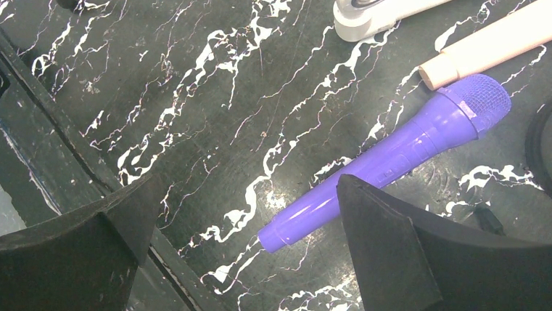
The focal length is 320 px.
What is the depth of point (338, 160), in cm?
30.3
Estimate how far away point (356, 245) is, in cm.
12.3
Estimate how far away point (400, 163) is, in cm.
25.3
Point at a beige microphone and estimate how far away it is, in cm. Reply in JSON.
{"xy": [529, 27], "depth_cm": 24.0}
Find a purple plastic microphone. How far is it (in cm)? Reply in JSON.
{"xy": [468, 105], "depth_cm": 23.3}
